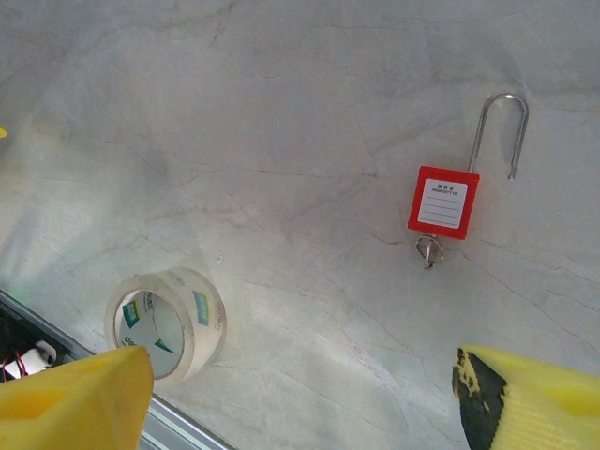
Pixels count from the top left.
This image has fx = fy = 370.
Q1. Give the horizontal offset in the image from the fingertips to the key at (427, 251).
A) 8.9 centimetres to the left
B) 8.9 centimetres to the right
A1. B) 8.9 centimetres to the right

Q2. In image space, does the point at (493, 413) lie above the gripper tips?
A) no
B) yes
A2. A) no

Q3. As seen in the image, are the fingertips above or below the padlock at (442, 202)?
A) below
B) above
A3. A) below

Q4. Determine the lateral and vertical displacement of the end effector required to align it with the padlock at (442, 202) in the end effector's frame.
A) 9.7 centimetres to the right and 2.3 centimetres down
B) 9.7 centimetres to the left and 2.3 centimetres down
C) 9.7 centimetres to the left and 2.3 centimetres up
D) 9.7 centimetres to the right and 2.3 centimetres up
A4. A) 9.7 centimetres to the right and 2.3 centimetres down

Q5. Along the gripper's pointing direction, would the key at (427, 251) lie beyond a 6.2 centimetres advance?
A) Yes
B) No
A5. A) Yes

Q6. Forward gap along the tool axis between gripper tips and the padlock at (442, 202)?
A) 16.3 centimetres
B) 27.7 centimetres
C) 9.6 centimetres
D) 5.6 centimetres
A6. A) 16.3 centimetres

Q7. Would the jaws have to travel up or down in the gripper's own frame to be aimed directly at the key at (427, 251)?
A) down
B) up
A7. A) down

